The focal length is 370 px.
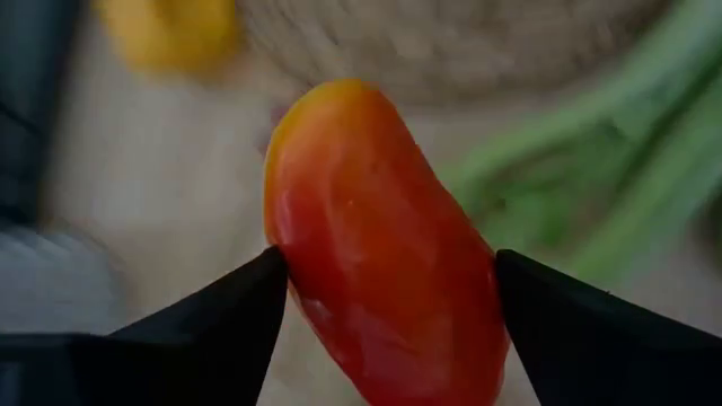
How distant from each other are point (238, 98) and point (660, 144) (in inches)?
9.98

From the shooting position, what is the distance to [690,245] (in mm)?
183

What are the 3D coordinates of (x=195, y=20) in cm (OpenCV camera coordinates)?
(-10.8, -12.0, 23.3)

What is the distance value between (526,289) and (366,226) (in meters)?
0.04

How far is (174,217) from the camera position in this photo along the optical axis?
293 mm

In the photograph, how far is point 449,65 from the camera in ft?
0.70

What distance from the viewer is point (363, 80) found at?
233 mm

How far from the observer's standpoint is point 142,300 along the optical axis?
0.31 meters

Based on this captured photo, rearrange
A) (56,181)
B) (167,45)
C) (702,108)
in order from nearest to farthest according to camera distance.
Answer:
(702,108)
(167,45)
(56,181)

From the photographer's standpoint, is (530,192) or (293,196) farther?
(530,192)

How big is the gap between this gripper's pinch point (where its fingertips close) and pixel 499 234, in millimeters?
120

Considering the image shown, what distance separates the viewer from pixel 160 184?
0.29 metres

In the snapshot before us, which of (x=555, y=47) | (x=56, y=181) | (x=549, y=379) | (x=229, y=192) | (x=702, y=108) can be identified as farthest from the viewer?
(x=56, y=181)

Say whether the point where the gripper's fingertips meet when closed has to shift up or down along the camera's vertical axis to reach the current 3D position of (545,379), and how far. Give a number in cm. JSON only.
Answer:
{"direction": "down", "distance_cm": 2.1}

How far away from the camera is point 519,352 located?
94 mm

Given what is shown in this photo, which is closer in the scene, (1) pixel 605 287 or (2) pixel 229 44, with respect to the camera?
(1) pixel 605 287

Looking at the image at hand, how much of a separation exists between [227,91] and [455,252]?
0.24 metres

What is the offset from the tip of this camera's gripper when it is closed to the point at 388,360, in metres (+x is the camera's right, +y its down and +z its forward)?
(-0.003, 0.022, -0.013)

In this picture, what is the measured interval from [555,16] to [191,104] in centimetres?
25.3

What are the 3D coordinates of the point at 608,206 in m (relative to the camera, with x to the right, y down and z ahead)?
(0.116, 0.000, 0.172)

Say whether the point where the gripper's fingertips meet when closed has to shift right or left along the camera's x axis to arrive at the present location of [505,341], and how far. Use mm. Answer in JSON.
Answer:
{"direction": "right", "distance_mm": 31}

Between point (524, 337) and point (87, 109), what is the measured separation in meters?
0.38

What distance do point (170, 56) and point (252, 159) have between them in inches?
3.28

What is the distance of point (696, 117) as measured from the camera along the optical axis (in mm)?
156

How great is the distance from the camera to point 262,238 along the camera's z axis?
0.27 metres

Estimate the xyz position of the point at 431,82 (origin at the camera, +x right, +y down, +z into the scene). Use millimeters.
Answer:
(41, -74, 219)

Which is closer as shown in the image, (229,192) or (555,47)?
(555,47)
